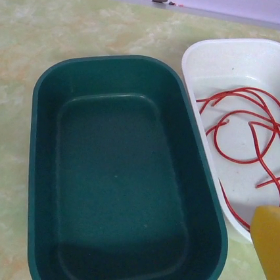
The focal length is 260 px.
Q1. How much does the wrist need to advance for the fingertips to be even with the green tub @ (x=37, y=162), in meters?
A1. 0.122

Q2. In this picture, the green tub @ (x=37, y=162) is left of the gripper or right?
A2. left

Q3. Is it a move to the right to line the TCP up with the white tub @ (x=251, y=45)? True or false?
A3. True.

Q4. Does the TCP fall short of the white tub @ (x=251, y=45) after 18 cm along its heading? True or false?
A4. True.

